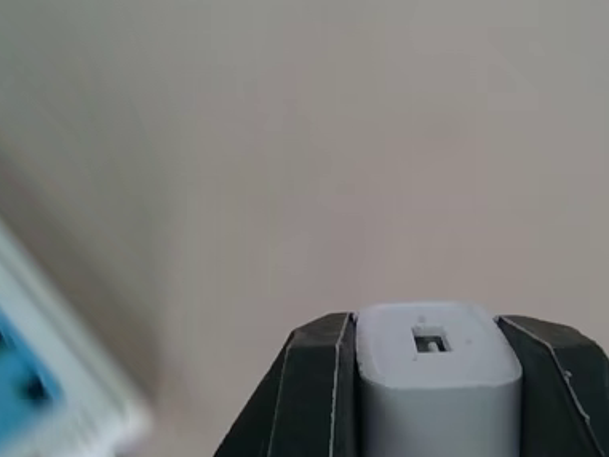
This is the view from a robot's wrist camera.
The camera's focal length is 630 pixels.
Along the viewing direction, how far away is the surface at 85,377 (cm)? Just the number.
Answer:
19.1
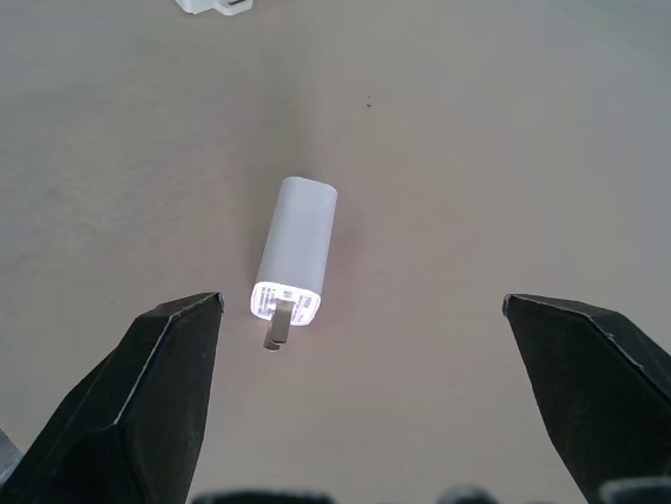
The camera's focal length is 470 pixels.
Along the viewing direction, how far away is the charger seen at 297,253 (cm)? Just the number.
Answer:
17.5
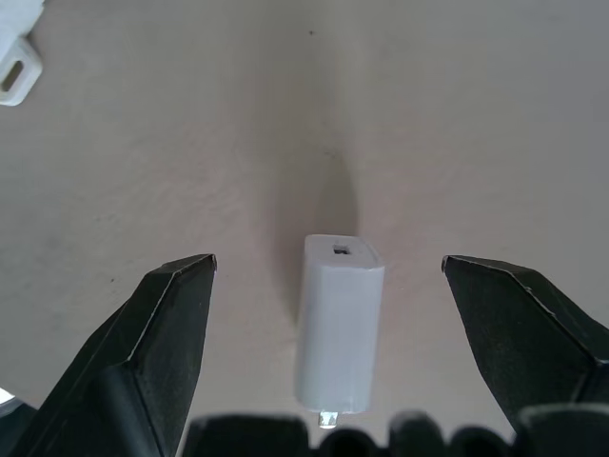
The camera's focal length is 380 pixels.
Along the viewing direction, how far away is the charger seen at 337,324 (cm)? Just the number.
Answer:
11.7
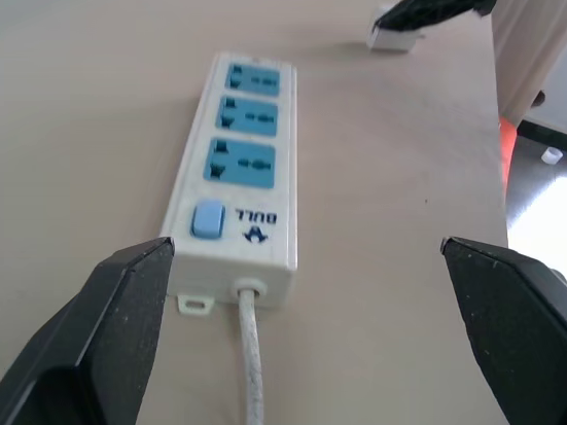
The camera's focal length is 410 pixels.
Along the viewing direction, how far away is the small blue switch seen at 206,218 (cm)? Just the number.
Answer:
16.3
